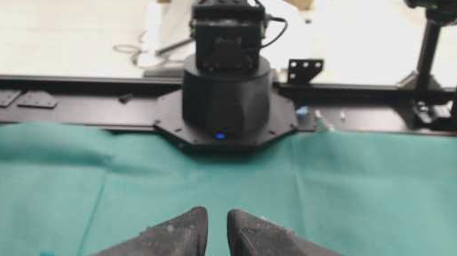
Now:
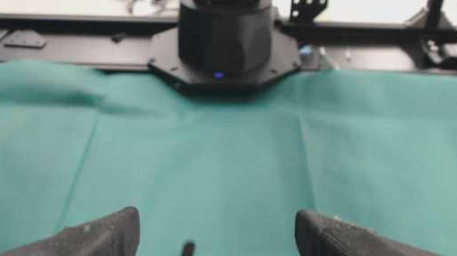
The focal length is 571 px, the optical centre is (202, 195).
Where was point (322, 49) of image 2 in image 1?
[317, 112]
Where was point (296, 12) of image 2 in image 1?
[293, 75]
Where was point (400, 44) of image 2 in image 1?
[391, 105]
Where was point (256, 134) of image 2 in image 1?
[255, 193]
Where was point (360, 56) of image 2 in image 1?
[354, 117]
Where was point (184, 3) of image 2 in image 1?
[187, 70]
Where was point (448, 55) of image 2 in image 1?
[437, 116]
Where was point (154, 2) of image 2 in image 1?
[158, 54]
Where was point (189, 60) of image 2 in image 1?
[192, 122]
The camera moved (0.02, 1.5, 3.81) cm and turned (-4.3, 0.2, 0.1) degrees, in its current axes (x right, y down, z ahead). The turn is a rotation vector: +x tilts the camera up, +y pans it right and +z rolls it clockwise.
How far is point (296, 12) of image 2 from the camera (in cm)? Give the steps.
Match in image 1: (293, 75)
Lens distortion: small
With the camera's turn undone = (293, 75) rotated by (4.3, -0.2, -0.1) degrees = (292, 29)
Disparity in y = 29 - 12 = 17 px
Pixels from centre = 29 - 195 = -166 px
Depth = (focal length × move down - pixels from centre × move ahead) / disparity = (571 × 1.5 - (-166) × 3.81) / 17 = (856.5 - (-632.46)) / 17 = 1488.96 / 17 = 87.6 cm
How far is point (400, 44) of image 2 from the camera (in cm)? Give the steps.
Match in image 1: (391, 105)
Lens distortion: small
With the camera's turn undone = (391, 105) rotated by (4.3, -0.2, -0.1) degrees = (391, 60)
Disparity in y = 60 - 44 = 16 px
Pixels from centre = 60 - 195 = -135 px
Depth = (focal length × move down - pixels from centre × move ahead) / disparity = (571 × 1.5 - (-135) × 3.81) / 16 = (856.5 - (-514.35)) / 16 = 1370.85 / 16 = 85.7 cm
